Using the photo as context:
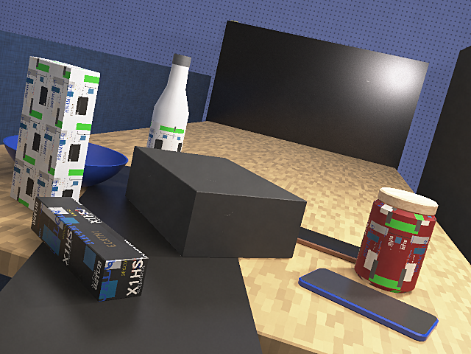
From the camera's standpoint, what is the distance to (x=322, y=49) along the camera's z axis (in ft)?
7.01

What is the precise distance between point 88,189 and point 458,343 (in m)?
0.55

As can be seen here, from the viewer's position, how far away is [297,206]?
2.089ft

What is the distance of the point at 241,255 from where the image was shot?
2.016ft

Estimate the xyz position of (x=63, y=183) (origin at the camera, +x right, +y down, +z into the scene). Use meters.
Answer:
(-0.208, 0.008, 0.594)

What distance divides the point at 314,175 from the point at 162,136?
2.308 ft

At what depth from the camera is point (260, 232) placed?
2.033 feet

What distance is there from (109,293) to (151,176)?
26.5 cm

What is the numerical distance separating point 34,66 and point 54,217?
21.1 centimetres

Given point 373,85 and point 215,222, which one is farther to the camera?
point 373,85

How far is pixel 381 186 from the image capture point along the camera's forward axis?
1515 millimetres

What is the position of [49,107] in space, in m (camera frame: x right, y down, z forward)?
(-0.221, -0.083, 0.584)

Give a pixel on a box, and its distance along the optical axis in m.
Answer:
(54, 130), 0.579 m

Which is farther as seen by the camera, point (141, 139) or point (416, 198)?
point (141, 139)

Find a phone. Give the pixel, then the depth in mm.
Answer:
(328,245), 736 mm

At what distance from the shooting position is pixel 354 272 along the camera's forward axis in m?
0.67

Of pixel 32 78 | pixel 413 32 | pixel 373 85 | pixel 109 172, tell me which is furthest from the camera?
pixel 413 32

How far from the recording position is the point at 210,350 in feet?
1.29

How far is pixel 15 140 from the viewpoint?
2.547 feet
